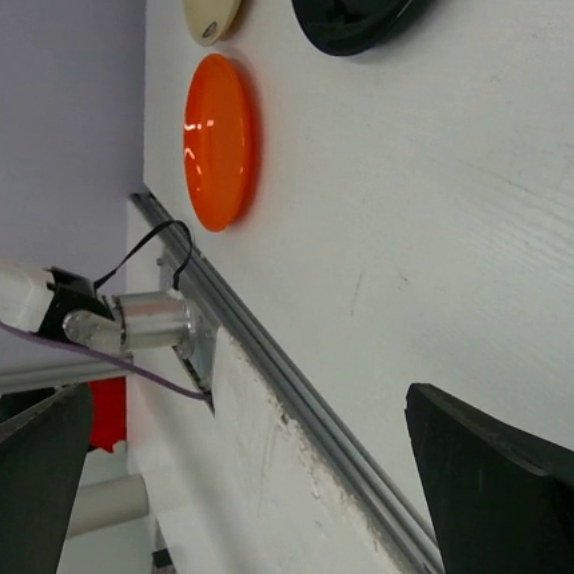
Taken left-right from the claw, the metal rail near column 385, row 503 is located eighty-three millimetres right.
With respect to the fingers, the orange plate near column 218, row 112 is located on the left.
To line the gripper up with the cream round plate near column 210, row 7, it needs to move thirty-two millimetres left.
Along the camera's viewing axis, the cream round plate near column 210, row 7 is four hundred fifty-eight millimetres out.
